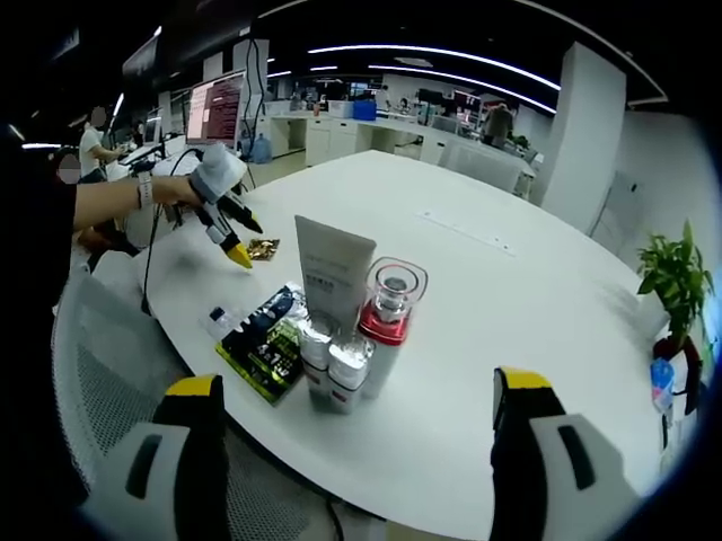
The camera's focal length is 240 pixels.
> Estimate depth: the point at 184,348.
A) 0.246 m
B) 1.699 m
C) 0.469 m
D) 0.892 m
A) 0.246 m
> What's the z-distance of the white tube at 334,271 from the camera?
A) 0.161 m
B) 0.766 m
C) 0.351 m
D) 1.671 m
A) 0.161 m
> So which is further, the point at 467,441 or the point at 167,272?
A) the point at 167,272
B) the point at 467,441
A) the point at 167,272
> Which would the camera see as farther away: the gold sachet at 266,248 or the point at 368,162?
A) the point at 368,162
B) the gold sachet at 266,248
A) the point at 368,162
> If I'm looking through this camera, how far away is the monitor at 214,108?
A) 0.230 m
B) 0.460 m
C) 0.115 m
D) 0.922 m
B) 0.460 m
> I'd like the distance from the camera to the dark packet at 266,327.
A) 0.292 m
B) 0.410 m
A) 0.292 m
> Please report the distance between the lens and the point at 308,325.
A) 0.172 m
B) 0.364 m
A) 0.172 m
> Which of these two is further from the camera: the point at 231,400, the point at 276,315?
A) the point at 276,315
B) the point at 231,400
A) the point at 276,315
